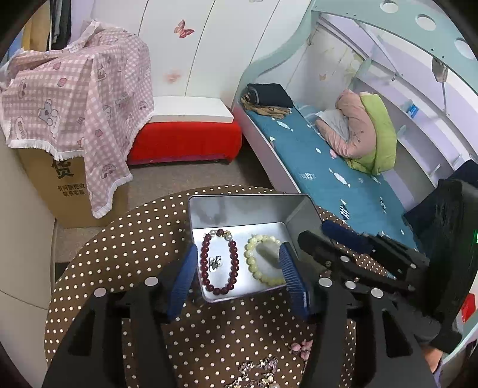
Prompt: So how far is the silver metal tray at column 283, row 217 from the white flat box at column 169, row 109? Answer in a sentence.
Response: The distance from the silver metal tray at column 283, row 217 to the white flat box at column 169, row 109 is 1045 mm.

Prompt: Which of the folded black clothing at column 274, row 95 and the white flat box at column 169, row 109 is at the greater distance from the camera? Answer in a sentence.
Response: Between the white flat box at column 169, row 109 and the folded black clothing at column 274, row 95, the one that lies farther from the camera is the folded black clothing.

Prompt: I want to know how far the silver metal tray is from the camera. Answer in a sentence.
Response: Along the camera's viewing axis, the silver metal tray is 249 mm out.

